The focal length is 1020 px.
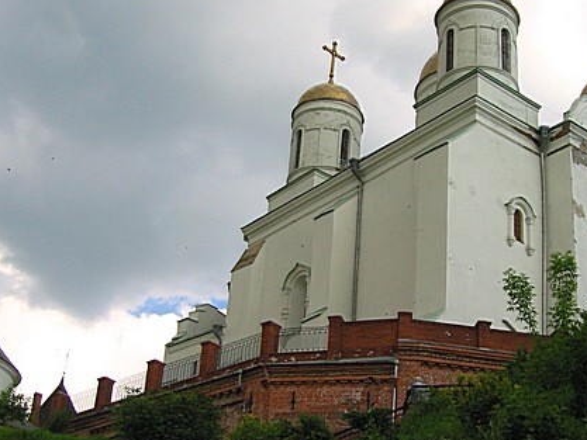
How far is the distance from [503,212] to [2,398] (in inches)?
530

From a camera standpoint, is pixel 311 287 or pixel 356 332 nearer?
pixel 356 332

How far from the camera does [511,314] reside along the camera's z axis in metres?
24.7

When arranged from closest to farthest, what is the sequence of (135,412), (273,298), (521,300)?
1. (135,412)
2. (521,300)
3. (273,298)

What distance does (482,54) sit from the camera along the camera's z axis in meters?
29.4

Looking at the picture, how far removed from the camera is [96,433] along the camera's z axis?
2595cm

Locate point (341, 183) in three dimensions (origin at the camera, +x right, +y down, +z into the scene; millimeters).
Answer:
(1457, -1114, 30963)

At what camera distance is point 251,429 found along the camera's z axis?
1555 centimetres

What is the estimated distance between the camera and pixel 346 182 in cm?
3067

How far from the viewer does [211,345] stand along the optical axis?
23880 millimetres

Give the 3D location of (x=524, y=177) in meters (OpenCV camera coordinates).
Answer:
(6.08, -1.11, 26.81)

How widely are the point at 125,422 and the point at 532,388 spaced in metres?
7.34

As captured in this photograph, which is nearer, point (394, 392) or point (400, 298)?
point (394, 392)

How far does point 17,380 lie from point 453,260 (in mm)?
14169

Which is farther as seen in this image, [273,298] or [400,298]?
[273,298]

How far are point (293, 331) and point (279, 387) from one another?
3031 millimetres

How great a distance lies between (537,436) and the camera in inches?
516

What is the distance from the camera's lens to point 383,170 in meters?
29.1

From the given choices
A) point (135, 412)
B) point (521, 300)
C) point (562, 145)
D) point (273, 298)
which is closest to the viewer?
point (135, 412)

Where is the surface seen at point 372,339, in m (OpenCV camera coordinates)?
(1.63, 2.48, 21.12)

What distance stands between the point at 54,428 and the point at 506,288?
12.2 metres

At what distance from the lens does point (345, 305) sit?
28.0 m

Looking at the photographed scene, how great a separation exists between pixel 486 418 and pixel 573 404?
1330 millimetres
